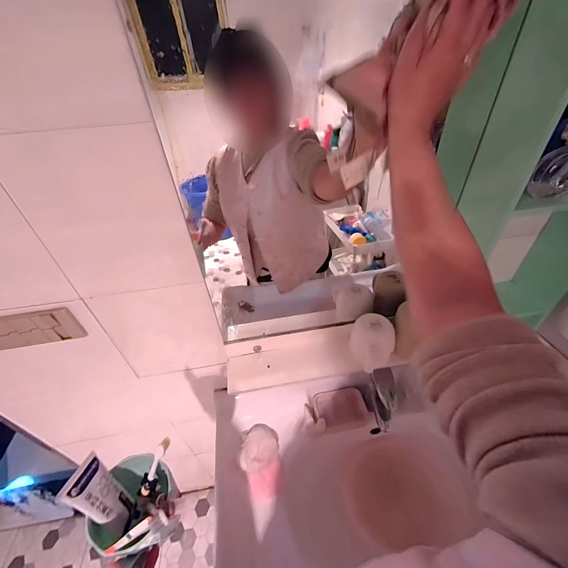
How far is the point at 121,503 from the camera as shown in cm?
33.6

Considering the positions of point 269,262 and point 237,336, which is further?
point 269,262

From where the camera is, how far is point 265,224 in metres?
0.87

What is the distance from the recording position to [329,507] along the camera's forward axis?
62.4cm

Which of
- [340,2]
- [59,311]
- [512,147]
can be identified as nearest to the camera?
[512,147]

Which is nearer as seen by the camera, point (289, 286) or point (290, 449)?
point (290, 449)

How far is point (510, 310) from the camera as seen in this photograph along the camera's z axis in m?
0.67

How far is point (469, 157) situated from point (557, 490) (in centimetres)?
44.4

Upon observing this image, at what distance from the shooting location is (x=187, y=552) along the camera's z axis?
3.527 ft

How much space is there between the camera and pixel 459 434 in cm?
21.7

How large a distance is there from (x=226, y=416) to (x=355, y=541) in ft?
1.27

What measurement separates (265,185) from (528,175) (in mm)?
603

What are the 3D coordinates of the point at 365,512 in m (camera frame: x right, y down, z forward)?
(0.192, 0.536, 0.645)

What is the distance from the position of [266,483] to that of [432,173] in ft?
2.25

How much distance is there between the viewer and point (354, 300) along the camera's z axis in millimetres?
650

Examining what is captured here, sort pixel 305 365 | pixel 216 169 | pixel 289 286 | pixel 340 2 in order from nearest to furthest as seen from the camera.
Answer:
pixel 305 365, pixel 216 169, pixel 289 286, pixel 340 2

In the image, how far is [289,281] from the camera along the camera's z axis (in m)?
1.03

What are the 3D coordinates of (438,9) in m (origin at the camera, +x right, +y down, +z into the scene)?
(0.156, -0.277, 0.277)

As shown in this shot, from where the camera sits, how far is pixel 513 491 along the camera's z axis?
0.557 feet

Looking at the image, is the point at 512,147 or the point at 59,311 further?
the point at 59,311

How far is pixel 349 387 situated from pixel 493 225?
0.52 meters

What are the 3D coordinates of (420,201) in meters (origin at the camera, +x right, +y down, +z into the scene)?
(0.150, -0.091, 0.301)

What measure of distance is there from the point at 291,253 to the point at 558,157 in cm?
66.3
